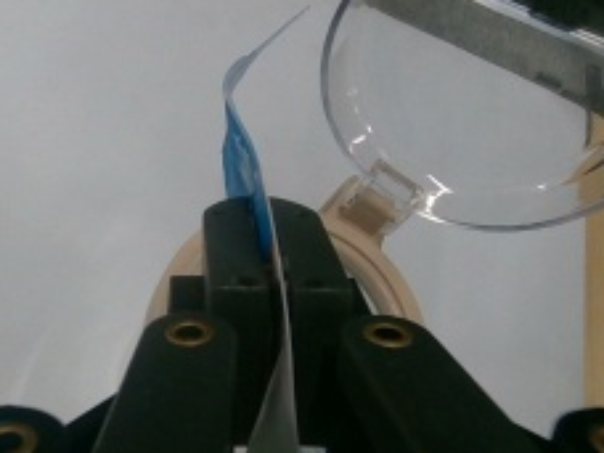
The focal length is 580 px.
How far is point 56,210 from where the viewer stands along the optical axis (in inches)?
9.40

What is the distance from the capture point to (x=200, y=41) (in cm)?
30.9

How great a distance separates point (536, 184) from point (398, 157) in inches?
1.38

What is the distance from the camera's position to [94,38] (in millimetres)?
284

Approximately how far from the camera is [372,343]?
0.08 m

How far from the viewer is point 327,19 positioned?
13.91 inches

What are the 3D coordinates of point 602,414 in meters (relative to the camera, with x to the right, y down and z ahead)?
(0.034, 0.022, 0.071)

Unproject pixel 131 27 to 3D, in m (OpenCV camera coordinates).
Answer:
(-0.090, -0.104, 0.296)

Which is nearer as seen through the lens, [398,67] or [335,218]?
[398,67]

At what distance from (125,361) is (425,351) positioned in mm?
173

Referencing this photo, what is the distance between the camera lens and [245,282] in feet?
0.30

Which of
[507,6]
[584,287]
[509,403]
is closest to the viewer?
[507,6]

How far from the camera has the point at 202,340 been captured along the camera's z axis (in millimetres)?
76

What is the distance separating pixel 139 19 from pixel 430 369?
27.8 centimetres

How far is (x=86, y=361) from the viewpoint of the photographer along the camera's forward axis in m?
0.22

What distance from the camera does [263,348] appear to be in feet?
0.29

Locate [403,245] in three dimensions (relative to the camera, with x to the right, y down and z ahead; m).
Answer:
(0.050, 0.010, 0.303)

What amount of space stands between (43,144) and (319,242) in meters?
0.19

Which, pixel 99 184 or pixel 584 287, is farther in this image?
pixel 584 287

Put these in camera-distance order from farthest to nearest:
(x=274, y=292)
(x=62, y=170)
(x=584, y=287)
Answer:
(x=584, y=287)
(x=62, y=170)
(x=274, y=292)

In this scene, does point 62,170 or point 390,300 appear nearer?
point 390,300
